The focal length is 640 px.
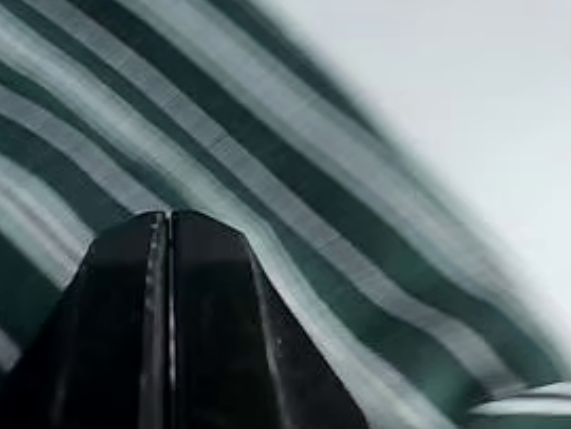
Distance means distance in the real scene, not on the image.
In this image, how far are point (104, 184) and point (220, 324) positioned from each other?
89 mm

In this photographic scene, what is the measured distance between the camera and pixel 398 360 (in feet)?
0.468

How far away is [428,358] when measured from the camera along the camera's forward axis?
145mm

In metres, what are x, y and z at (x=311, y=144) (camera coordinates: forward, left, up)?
(0.187, -0.007, 0.020)

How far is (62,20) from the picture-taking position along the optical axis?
0.177 meters

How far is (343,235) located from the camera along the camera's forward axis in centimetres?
16.5

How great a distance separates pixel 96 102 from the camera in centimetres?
16.3

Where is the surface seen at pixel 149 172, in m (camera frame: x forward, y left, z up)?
(0.156, 0.033, 0.011)

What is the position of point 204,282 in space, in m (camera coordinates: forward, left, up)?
(0.072, 0.009, -0.008)

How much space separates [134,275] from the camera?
0.072 meters

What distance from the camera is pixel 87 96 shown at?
163 mm

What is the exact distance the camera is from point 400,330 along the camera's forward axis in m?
0.149

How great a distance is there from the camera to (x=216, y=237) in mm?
83
